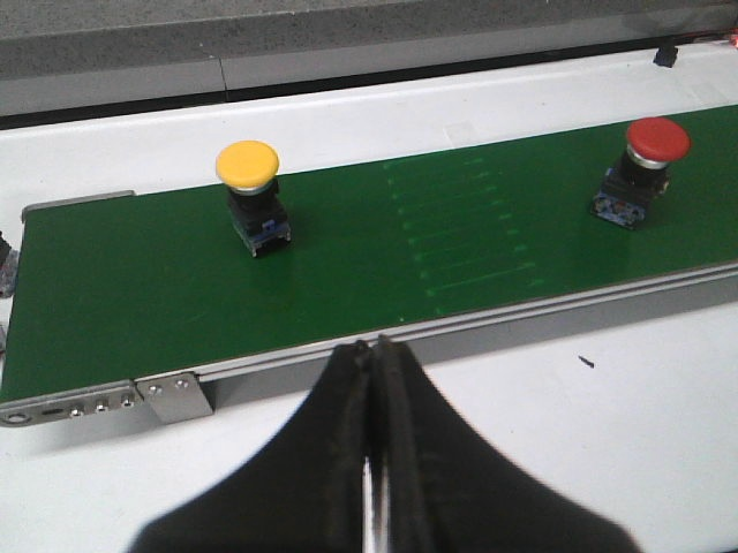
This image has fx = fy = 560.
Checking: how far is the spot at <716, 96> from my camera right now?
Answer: 608 mm
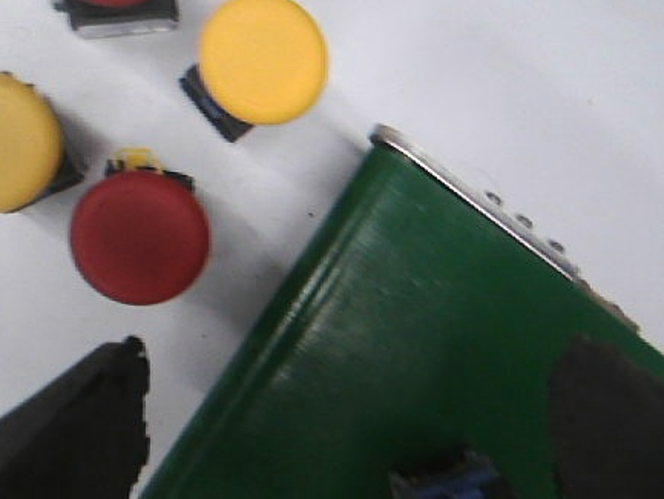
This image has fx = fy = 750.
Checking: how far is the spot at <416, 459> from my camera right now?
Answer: 247 mm
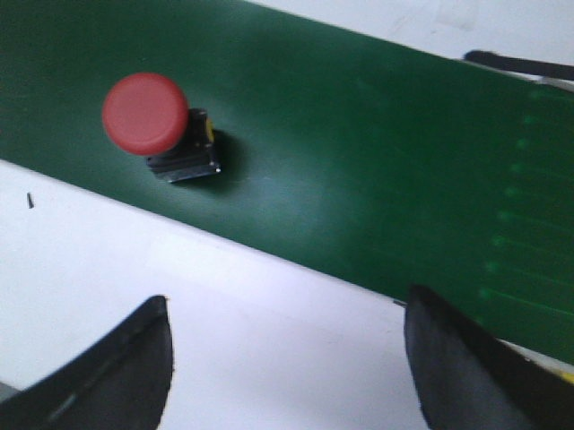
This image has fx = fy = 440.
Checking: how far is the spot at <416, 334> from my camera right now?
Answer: 106 mm
